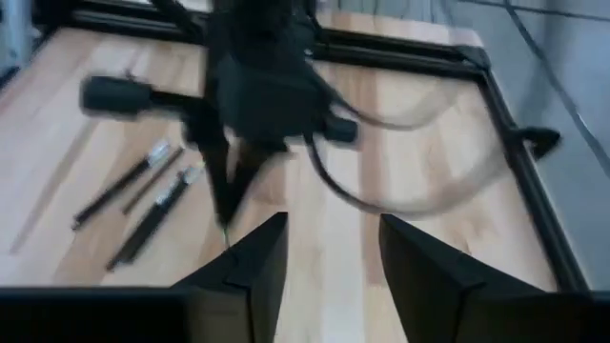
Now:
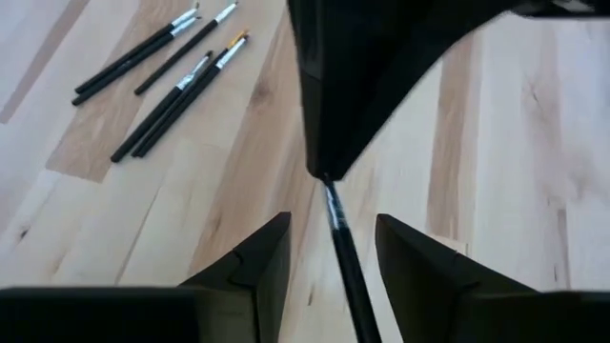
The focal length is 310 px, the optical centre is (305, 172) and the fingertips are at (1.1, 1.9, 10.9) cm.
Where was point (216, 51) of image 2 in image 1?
[184, 170]
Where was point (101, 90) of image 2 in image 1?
[94, 215]
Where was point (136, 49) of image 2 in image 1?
[121, 178]
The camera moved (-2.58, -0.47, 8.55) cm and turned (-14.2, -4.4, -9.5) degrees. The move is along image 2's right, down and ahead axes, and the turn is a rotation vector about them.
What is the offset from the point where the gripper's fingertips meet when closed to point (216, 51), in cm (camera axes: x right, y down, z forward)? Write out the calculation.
Match in image 1: (184, 170)
Lens distortion: small
Corrected for the turn = (184, 170) rotated by (14.2, 4.4, 9.5) degrees = (215, 74)
Parallax in y = 74 - 51 = 23 px
Pixels from centre = 74 - 172 = -98 px
Depth = (focal length × move down - pixels from centre × move ahead) / parallax = (310 × (-0.47) - (-98) × 8.55) / 23 = (-145.7 - (-837.9)) / 23 = 692.2 / 23 = 30.1 cm
Right of the camera = (x - centre x) × depth / focal length = (216 - 305) × 30.1 / 310 = -8.6 cm
Down from the camera = (y - centre y) × depth / focal length = (51 - 172) × 30.1 / 310 = -11.7 cm
Offset = (right, down, depth) - fingertips = (-8.6, -11.7, 30.1) - (1.1, 1.9, 10.9) = (-9.7, -13.6, 19.2) cm
Is that point where the fingertips would close? no
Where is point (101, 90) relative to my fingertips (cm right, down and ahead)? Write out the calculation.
Match in image 1: (94, 215)
Lens distortion: small
Corrected for the turn = (94, 215) rotated by (14.2, 4.4, 9.5) degrees = (128, 106)
Parallax in x = 128 - 101 = 27 px
Pixels from centre = 128 - 305 = -177 px
Depth = (focal length × move right - pixels from centre × move ahead) / parallax = (310 × (-2.58) - (-177) × 8.55) / 27 = (-799.8 - (-1513.35)) / 27 = 713.55 / 27 = 26.4 cm
Right of the camera ≈ -17.6 cm
Down from the camera ≈ -7.0 cm
Offset = (right, down, depth) - fingertips = (-17.6, -7.0, 26.4) - (1.1, 1.9, 10.9) = (-18.7, -8.9, 15.5) cm
Is that point where the fingertips would close? no
